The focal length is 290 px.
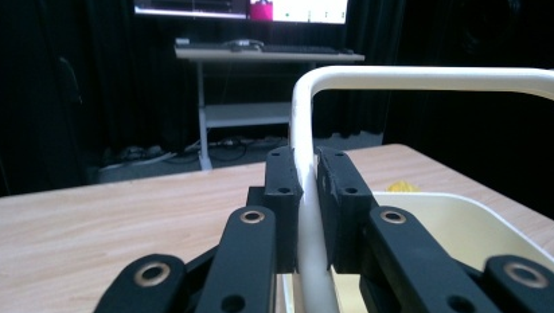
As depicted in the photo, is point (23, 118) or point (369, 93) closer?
point (23, 118)

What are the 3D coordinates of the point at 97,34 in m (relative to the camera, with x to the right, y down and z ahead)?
(-1.046, -0.713, 1.685)

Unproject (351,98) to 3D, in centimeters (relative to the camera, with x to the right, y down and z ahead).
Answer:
(60.5, -47.0, 237.2)

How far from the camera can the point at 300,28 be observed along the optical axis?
78.83 inches

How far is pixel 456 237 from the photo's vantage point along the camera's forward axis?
0.801 ft

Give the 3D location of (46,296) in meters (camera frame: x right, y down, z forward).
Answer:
(-0.232, 0.141, 0.291)

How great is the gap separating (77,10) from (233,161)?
4.007 ft

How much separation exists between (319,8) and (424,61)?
0.725m

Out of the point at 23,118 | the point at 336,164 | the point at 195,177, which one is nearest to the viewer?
the point at 336,164

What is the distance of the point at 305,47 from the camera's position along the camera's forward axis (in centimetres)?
171.4

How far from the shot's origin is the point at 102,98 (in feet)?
5.945

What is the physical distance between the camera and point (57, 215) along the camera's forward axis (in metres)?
0.403

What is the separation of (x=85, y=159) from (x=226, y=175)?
121.9 centimetres

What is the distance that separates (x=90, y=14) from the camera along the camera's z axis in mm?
1631

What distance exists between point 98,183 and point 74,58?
0.662 meters

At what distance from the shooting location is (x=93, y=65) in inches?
67.50

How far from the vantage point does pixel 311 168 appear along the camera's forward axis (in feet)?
0.353

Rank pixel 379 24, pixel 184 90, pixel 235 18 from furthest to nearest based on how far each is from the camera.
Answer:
pixel 379 24, pixel 184 90, pixel 235 18

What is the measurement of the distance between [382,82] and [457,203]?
142 millimetres

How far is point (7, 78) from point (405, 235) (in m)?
1.455

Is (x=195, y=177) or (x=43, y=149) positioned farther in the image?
(x=43, y=149)

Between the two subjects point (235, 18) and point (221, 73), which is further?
point (221, 73)

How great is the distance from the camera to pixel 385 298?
0.064 meters
